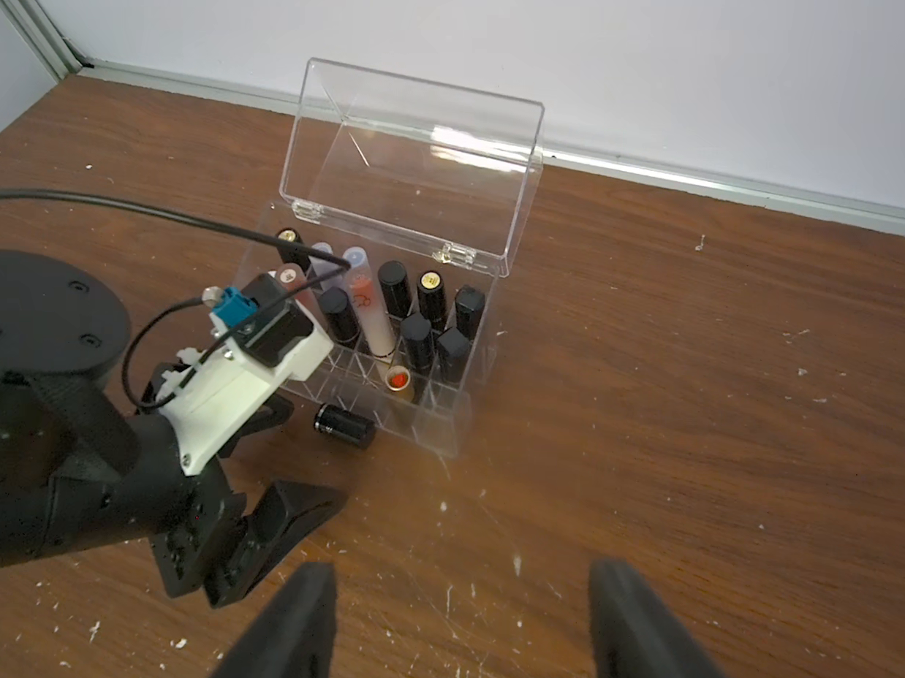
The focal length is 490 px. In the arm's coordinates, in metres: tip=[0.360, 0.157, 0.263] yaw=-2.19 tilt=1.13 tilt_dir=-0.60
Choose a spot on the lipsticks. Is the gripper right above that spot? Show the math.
Lipsticks: at (417, 321)
Going straight down, the gripper lands at: (462, 674)
Error right in the picture ≈ -0.025 m
Error up in the picture ≈ 0.182 m
Picture right, in the arm's axes = (cos(yaw), sin(yaw)) = (cos(-2.19), sin(-2.19)) = (-0.580, -0.814)
Picture up, in the arm's axes = (-sin(yaw), cos(yaw)) = (0.814, -0.580)
Move = error right · picture right + error up · picture up = -0.025 · (-0.580, -0.814) + 0.182 · (0.814, -0.580) = (0.163, -0.085) m
Target = tip + move = (0.360, 0.157) + (0.163, -0.085) = (0.523, 0.072) m
Length of the move = √(0.163² + (-0.085)²) = 0.184 m
Lined up (within 0.02 m)? 0.184 ≥ 0.02, so no
